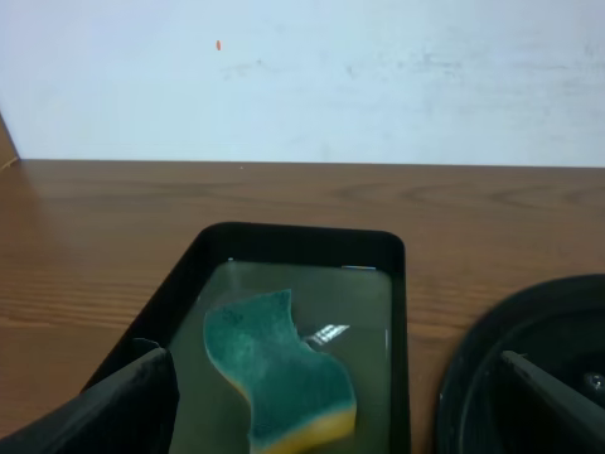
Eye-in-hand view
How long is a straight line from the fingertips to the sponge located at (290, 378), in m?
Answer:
I estimate 0.169m.
